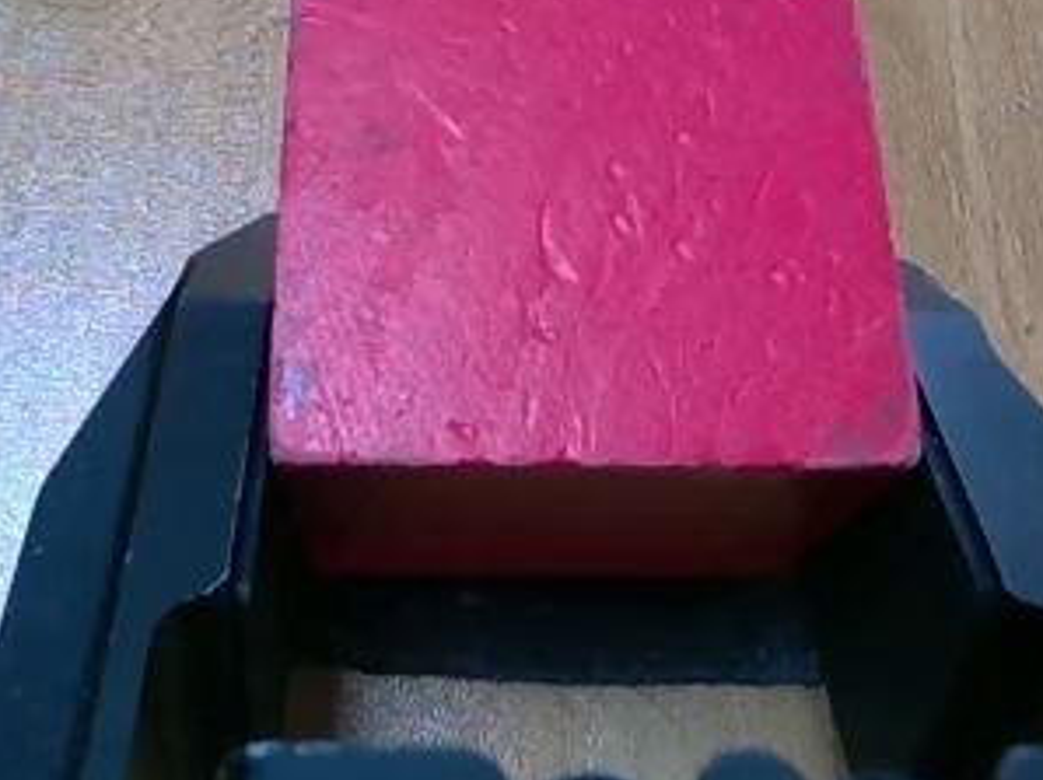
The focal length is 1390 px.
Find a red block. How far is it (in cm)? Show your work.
Position in the image: (593, 337)
Opposite edges: (283, 246), (892, 254)
Span in pixels = sqrt((892 - 283)**2 + (254 - 246)**2) = 609 px
True span ~ 3.9 cm
Depth = focal length * true span / span in pixels = 1390 * 3.9 / 609 = 8.9 cm
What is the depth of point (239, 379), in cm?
9.2
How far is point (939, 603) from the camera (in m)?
0.087
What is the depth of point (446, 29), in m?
0.096
